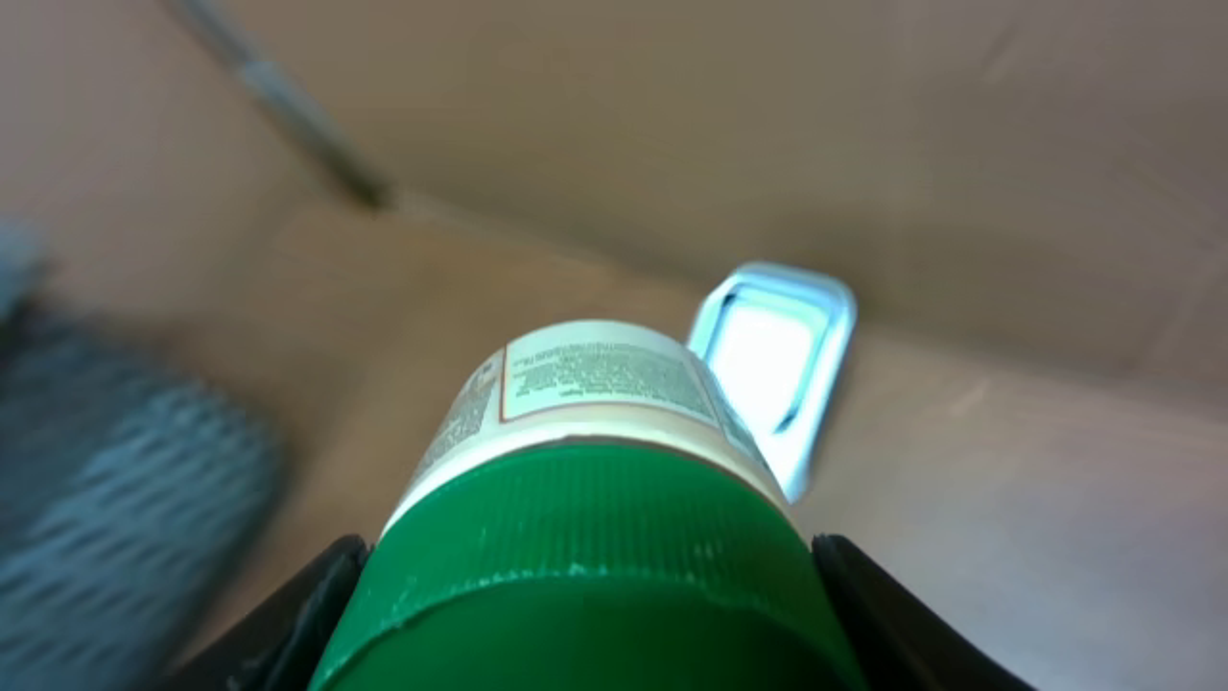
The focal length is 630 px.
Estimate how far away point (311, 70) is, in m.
0.619
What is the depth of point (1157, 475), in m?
0.345
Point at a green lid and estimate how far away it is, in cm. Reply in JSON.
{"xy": [595, 567], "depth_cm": 6.2}
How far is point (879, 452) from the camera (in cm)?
40.5
